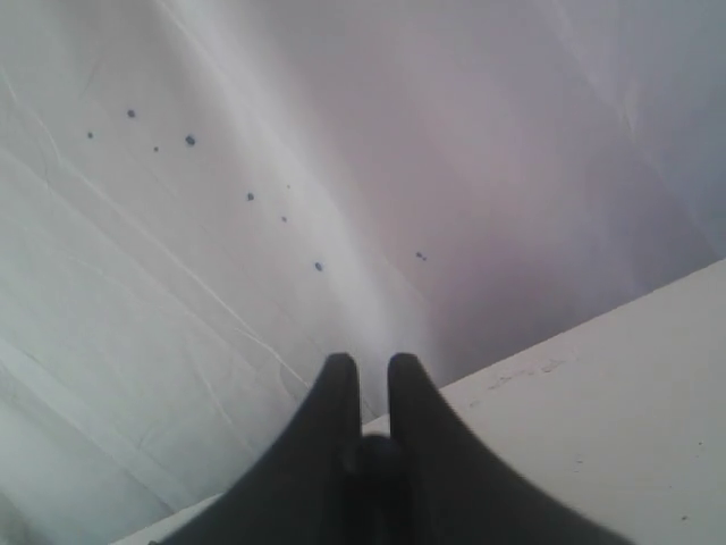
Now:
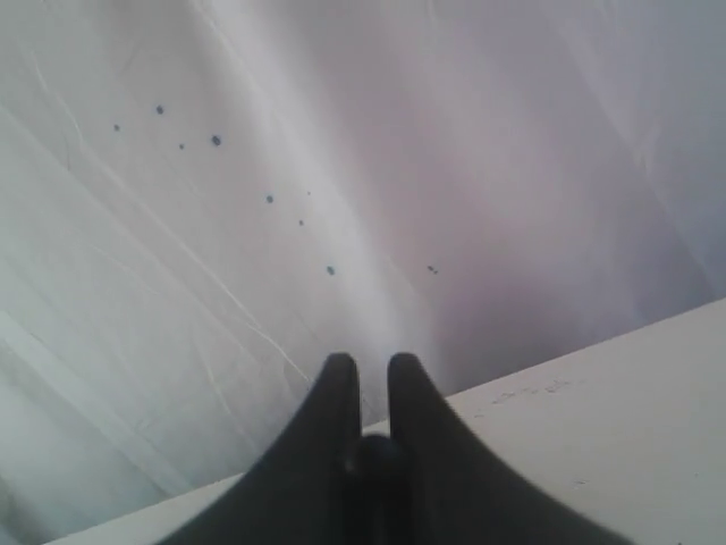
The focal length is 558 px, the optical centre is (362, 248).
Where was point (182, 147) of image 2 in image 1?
[156, 149]
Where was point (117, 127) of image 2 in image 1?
[90, 135]
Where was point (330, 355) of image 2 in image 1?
[329, 357]
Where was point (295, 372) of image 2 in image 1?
[291, 376]
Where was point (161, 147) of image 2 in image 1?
[136, 151]
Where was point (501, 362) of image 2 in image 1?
[500, 349]
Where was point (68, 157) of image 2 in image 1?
[45, 170]
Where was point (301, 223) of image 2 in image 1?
[283, 219]
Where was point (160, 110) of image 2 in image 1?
[131, 114]
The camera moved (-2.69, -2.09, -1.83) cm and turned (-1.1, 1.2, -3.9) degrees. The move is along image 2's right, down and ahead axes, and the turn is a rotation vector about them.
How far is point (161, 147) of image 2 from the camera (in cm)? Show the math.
Same point in image 1: (136, 151)
Lens distortion: small
Corrected for the turn = (136, 151) rotated by (1.1, -1.2, 3.9) degrees = (129, 123)
Parallax in x = 129 − 161 = -32 px
Pixels from centre = 129 − 362 = -233 px
Depth = (focal length × move right − pixels from centre × move ahead) / parallax = (558 × (-2.69) − (-233) × (-1.83)) / (-32) = (-1501.02 − 426.39) / (-32) = -1927.41 / (-32) = 60.2 cm
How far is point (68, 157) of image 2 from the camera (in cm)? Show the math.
Same point in image 1: (45, 170)
Lens distortion: small
Corrected for the turn = (45, 170) rotated by (1.1, -1.2, 3.9) degrees = (35, 136)
Parallax in x = 35 − 68 = -33 px
Pixels from centre = 35 − 362 = -327 px
Depth = (focal length × move right − pixels from centre × move ahead) / parallax = (558 × (-2.69) − (-327) × (-1.83)) / (-33) = (-1501.02 − 598.41) / (-33) = -2099.43 / (-33) = 63.6 cm
